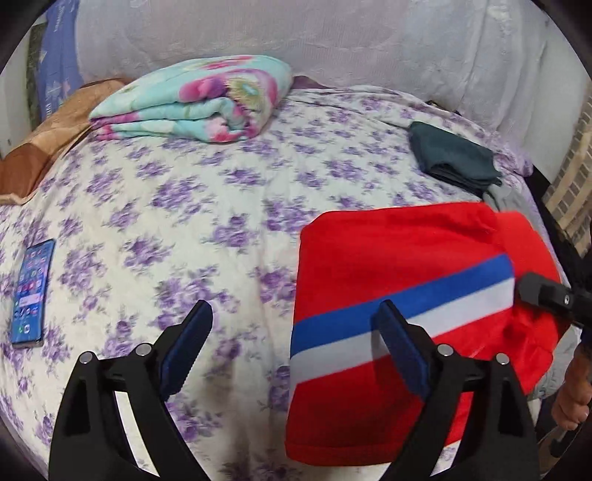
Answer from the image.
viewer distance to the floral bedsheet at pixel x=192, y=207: 0.252 m
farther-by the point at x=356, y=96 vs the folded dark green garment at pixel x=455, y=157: 0.151 m
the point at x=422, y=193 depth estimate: 0.375 m
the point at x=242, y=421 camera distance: 0.124 m
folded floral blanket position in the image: x=192, y=99
